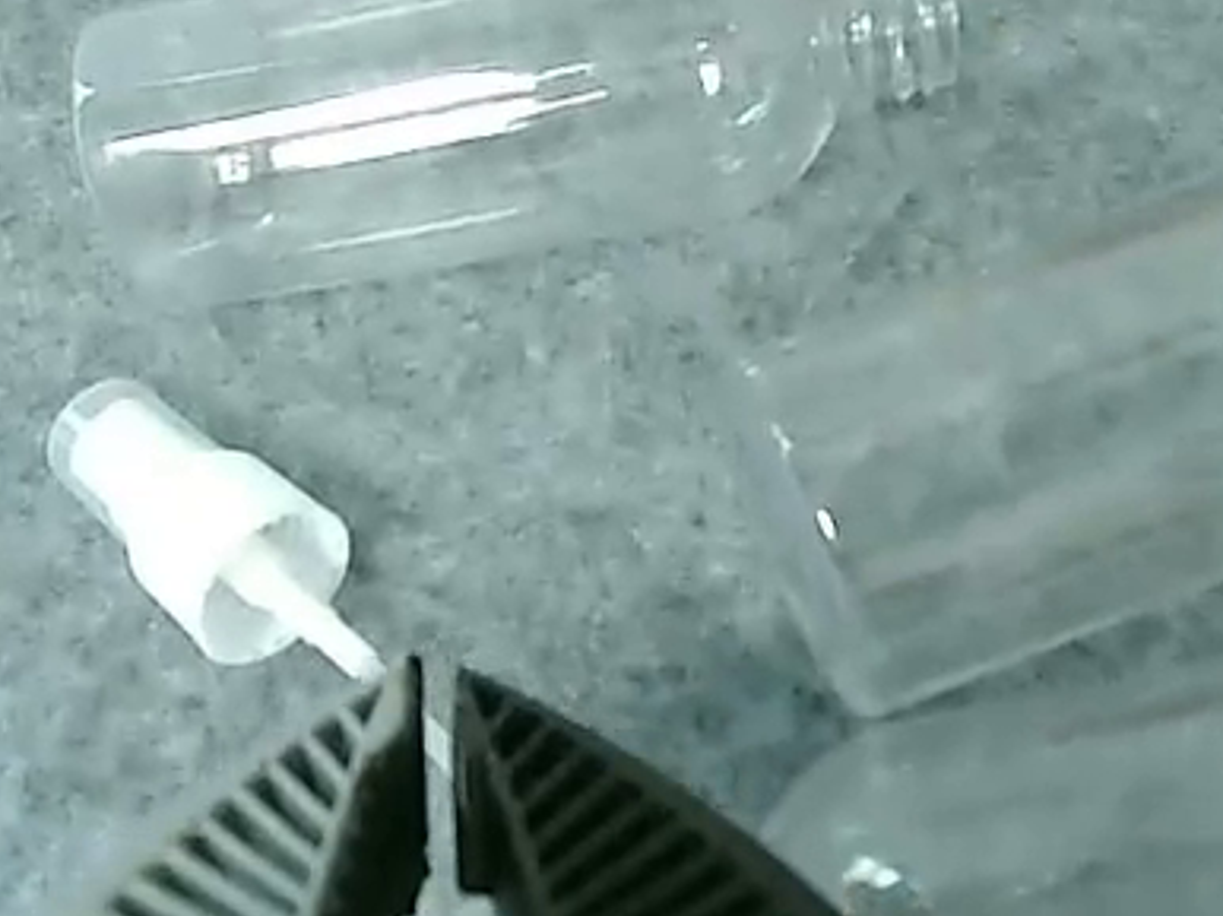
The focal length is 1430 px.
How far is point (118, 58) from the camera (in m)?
0.229
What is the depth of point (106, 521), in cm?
19.0
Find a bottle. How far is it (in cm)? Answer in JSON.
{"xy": [616, 71], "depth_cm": 19.9}
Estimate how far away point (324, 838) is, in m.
0.105
